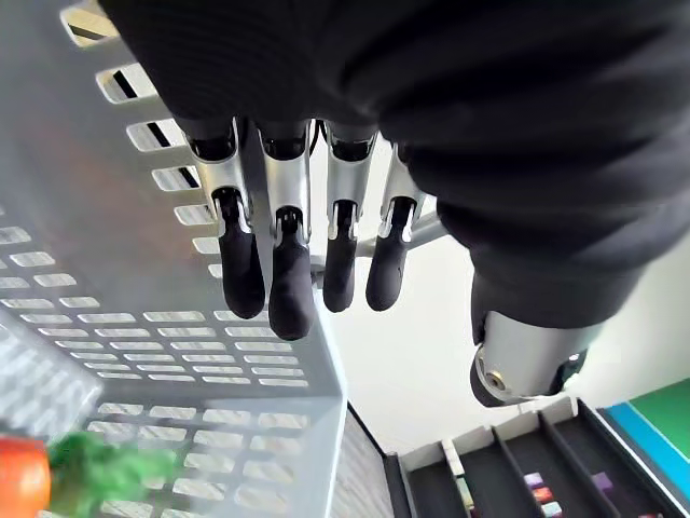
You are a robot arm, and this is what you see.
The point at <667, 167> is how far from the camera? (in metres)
Around 0.074 metres.
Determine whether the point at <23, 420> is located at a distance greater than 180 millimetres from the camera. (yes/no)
Yes.
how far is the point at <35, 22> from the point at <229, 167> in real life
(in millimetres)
They're about 77 millimetres apart.
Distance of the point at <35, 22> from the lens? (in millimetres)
Depth: 104 millimetres.
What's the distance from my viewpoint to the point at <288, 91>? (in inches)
3.1 inches or so.
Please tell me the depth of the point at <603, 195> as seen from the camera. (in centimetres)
It's roughly 7.2 centimetres from the lens.
